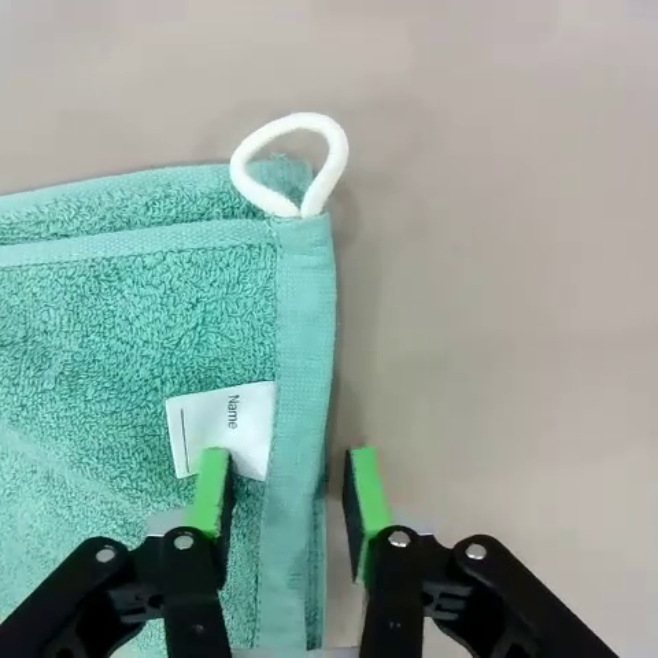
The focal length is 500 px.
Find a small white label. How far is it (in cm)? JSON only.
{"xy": [233, 418], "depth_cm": 14.0}
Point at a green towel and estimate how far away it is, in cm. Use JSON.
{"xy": [19, 332], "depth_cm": 14.4}
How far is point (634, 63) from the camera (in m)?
0.122
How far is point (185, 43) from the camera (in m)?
0.134
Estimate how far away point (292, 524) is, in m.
0.142
